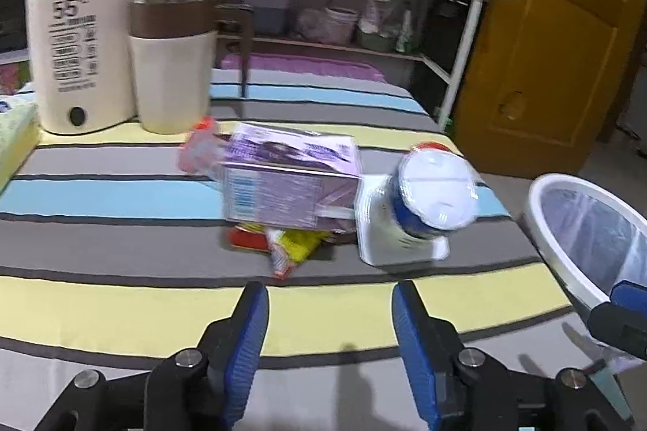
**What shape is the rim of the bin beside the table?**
The rim of the bin is round.

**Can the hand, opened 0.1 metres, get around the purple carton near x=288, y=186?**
yes

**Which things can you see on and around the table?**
I can see a box, some wrappers, a lidded container, two tall pale containers, a striped tablecloth, a lined bin and a wooden door.

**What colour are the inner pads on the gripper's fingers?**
The inner pads are blue.

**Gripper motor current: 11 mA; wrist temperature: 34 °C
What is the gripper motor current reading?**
11 mA

